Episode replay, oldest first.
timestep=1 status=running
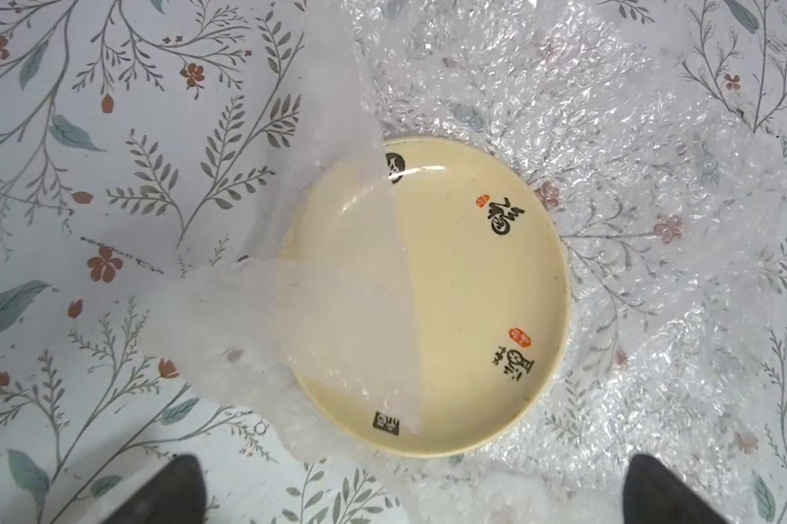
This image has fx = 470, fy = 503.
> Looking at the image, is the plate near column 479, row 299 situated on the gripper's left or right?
right
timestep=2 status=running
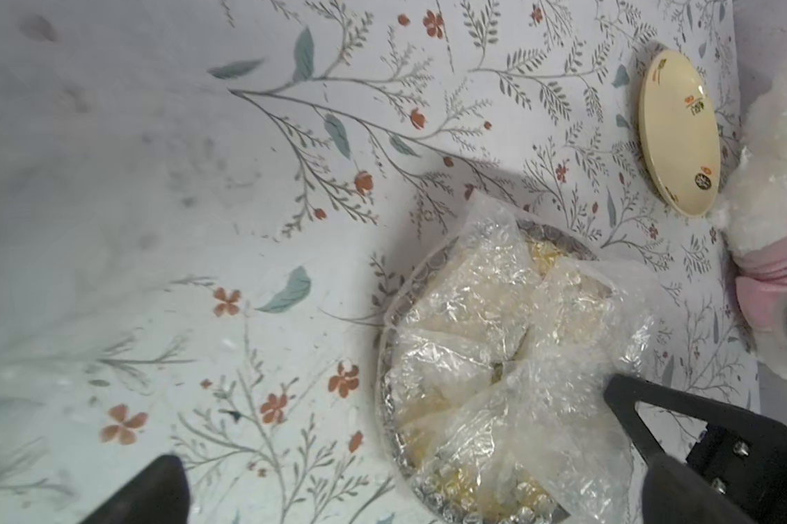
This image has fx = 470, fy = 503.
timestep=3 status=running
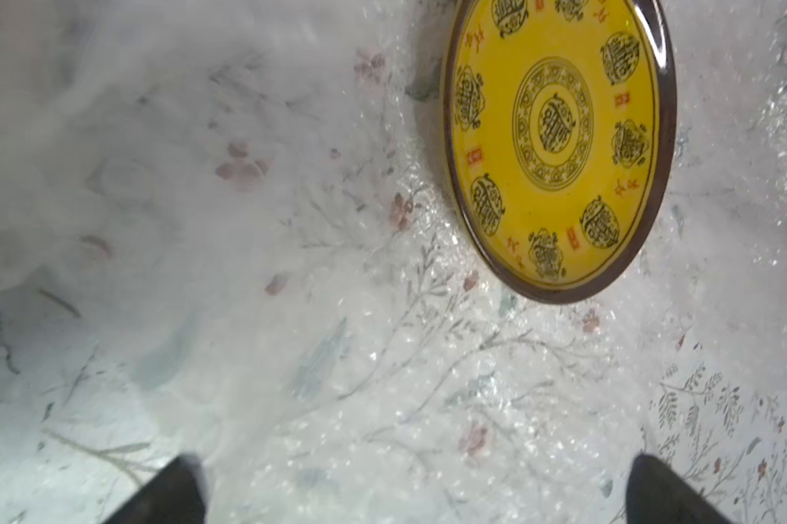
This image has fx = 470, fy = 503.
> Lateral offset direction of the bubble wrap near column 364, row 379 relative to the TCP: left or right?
left
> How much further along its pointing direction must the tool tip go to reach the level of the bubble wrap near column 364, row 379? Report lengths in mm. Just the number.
61
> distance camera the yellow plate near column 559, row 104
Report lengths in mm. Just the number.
204
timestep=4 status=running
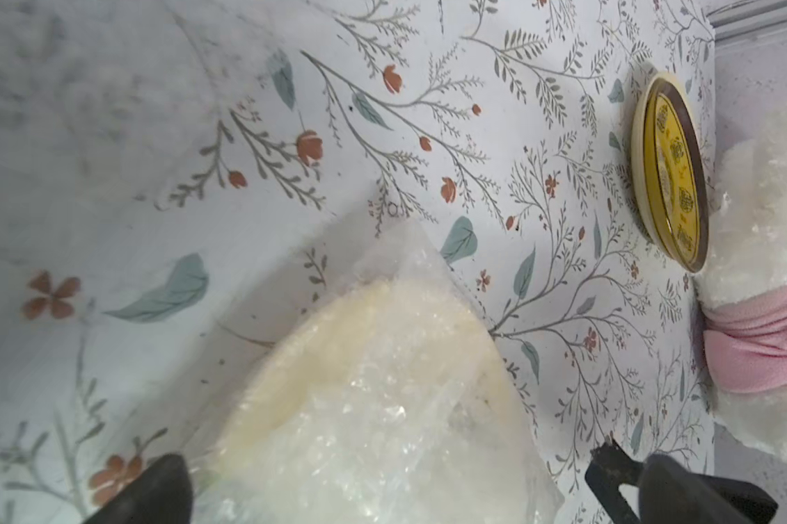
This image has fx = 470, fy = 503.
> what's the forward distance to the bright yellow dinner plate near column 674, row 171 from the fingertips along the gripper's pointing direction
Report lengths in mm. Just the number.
324
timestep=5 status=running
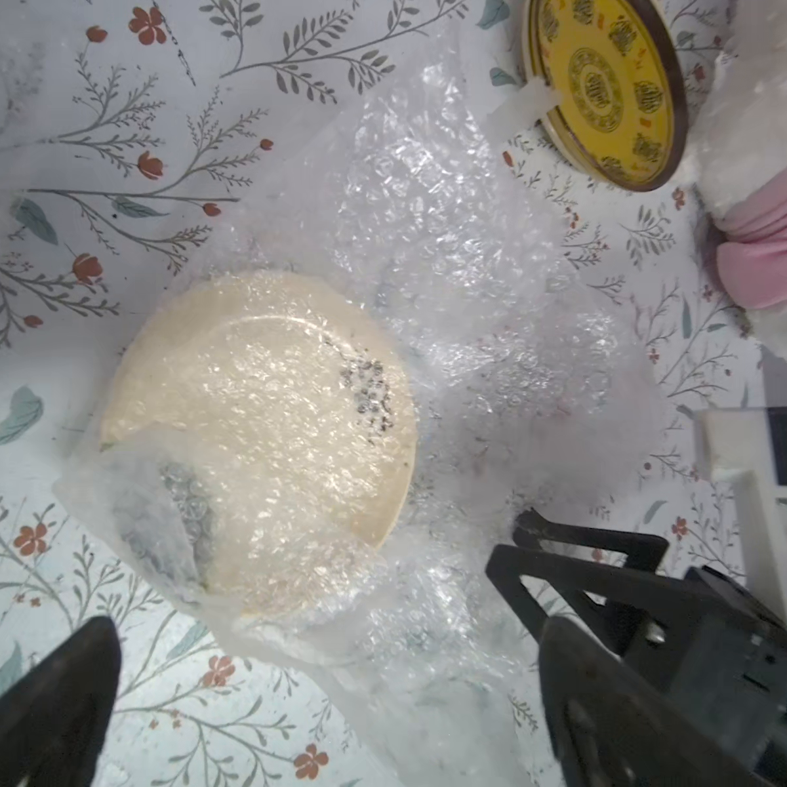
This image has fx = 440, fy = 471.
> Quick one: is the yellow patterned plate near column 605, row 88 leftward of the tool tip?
no
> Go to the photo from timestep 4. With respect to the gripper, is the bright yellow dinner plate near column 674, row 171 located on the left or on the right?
right
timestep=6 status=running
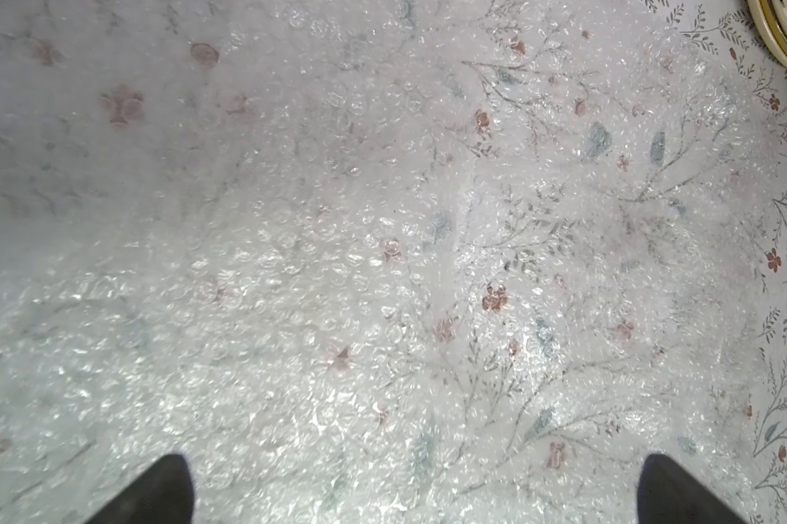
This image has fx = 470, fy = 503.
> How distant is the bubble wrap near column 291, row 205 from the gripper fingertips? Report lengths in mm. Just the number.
139
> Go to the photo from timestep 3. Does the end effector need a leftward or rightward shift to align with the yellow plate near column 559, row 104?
right
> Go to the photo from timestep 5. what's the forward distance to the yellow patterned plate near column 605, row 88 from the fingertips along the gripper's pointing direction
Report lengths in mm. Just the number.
308
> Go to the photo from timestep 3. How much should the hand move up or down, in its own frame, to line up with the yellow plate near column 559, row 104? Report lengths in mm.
36 up
